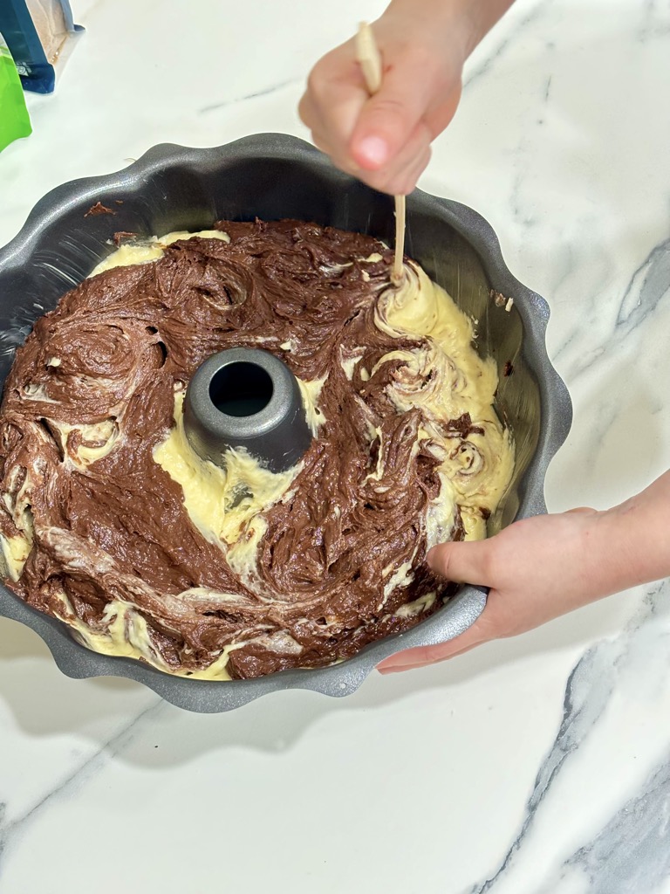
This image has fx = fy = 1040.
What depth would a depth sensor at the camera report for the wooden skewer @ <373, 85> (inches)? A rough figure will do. 15 inches
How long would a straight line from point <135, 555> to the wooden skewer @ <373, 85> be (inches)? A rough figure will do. 9 inches
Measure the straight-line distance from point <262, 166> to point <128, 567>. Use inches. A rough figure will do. 8 inches
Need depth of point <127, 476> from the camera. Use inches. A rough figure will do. 19 inches
